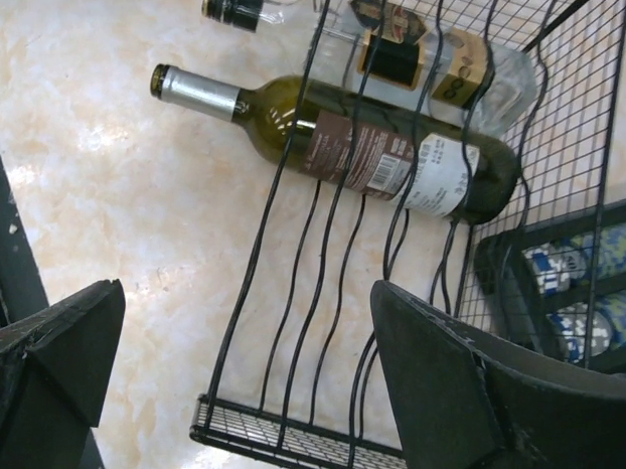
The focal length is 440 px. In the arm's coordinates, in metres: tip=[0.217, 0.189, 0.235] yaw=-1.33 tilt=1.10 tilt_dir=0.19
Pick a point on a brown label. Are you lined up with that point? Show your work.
Brown label: pixel (460, 86)
Spot straight below the gripper: (222, 315)
Gap right in the image ≈ 0.185 m
Gap up in the image ≈ 0.178 m
Image right, in the arm's axes = (cos(yaw), sin(yaw)) = (cos(-1.33), sin(-1.33)) = (0.238, -0.971)
Image up, in the arm's axes = (-sin(yaw), cos(yaw)) = (0.971, 0.238)
Move = gap right · image right + gap up · image up = 0.185 · (0.238, -0.971) + 0.178 · (0.971, 0.238) = (0.217, -0.137) m
Goal = tip + move = (0.217, 0.189) + (0.217, -0.137) = (0.434, 0.052) m
Distance to move = √(0.217² + (-0.137)²) = 0.257 m
Lined up (within 0.02 m)? 0.257 ≥ 0.02, so no
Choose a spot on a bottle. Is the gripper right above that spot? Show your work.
Bottle: pixel (259, 109)
Spot straight below the gripper: (222, 315)
Gap right in the image ≈ 0.022 m
Gap up in the image ≈ 0.154 m
Image right, in the arm's axes = (cos(yaw), sin(yaw)) = (cos(-1.33), sin(-1.33)) = (0.238, -0.971)
Image up, in the arm's axes = (-sin(yaw), cos(yaw)) = (0.971, 0.238)
Move = gap right · image right + gap up · image up = 0.022 · (0.238, -0.971) + 0.154 · (0.971, 0.238) = (0.155, 0.015) m
Goal = tip + move = (0.217, 0.189) + (0.155, 0.015) = (0.372, 0.204) m
Distance to move = √(0.155² + 0.015²) = 0.156 m
Lined up (within 0.02 m)? 0.156 ≥ 0.02, so no
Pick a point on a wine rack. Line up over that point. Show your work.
Wine rack: pixel (558, 21)
Spot straight below the gripper: (222, 315)
Gap right in the image ≈ 0.268 m
Gap up in the image ≈ 0.235 m
Image right, in the arm's axes = (cos(yaw), sin(yaw)) = (cos(-1.33), sin(-1.33)) = (0.238, -0.971)
Image up, in the arm's axes = (-sin(yaw), cos(yaw)) = (0.971, 0.238)
Move = gap right · image right + gap up · image up = 0.268 · (0.238, -0.971) + 0.235 · (0.971, 0.238) = (0.292, -0.204) m
Goal = tip + move = (0.217, 0.189) + (0.292, -0.204) = (0.509, -0.015) m
Distance to move = √(0.292² + (-0.204)²) = 0.356 m
Lined up before the move (within 0.02 m)? 0.356 ≥ 0.02, so no
